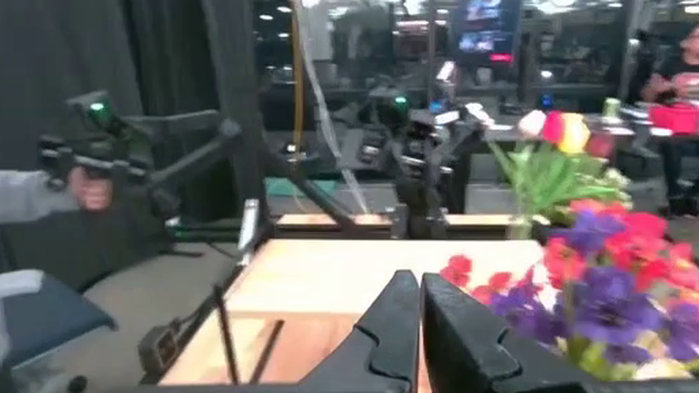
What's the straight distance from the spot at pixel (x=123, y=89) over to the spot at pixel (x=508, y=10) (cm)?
Roughly 208.9 cm in a straight line.
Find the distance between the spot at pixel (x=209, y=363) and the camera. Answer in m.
It's about 0.640 m away.
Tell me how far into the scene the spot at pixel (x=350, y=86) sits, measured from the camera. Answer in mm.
Close to 3787 mm.
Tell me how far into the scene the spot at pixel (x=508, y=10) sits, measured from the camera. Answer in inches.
I'd say 52.0 in.
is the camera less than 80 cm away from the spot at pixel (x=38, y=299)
no
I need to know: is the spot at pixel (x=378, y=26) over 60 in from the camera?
yes
